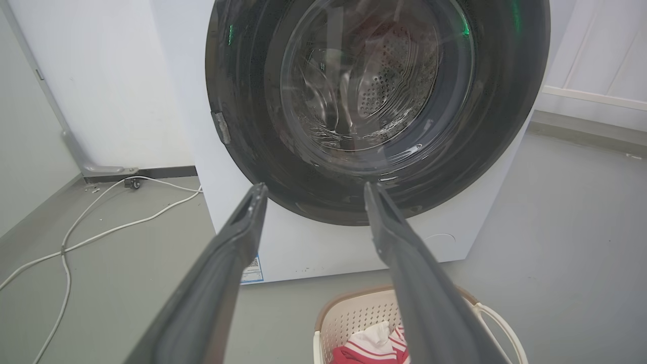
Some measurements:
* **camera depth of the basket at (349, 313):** 0.476 m
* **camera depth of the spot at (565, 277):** 0.641 m
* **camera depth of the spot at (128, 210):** 0.944 m
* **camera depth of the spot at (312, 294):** 0.625 m
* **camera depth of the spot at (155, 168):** 1.118 m
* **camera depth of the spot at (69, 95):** 0.894 m
